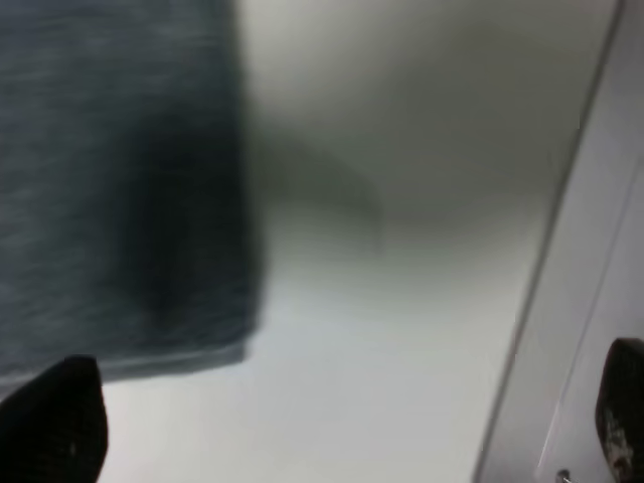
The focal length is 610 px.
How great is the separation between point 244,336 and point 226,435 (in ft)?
0.096

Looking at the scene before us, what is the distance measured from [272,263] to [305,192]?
21 mm

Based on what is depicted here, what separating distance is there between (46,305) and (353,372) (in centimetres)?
8.5

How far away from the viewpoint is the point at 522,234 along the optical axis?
17.3 cm

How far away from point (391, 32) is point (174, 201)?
7.2 cm

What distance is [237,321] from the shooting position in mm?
169

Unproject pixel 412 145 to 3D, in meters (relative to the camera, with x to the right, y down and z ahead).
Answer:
(0.024, -0.025, 0.165)

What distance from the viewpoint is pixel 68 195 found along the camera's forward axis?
0.516 ft

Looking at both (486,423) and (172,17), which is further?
(486,423)

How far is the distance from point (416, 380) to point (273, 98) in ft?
0.293

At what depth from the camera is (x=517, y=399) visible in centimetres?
18.7

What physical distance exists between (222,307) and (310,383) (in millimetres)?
33

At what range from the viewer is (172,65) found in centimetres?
15.5

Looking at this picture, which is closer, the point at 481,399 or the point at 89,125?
the point at 89,125

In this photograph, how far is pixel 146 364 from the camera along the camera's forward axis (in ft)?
0.550

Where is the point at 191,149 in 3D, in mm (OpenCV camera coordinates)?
(-34, -23, 159)

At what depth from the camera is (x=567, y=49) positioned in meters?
0.165

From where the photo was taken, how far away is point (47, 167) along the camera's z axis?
156 millimetres

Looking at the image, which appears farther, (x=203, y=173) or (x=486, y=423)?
(x=486, y=423)

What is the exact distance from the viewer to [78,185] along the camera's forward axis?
0.157m

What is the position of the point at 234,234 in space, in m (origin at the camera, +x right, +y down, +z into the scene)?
(-0.023, -0.001, 0.164)
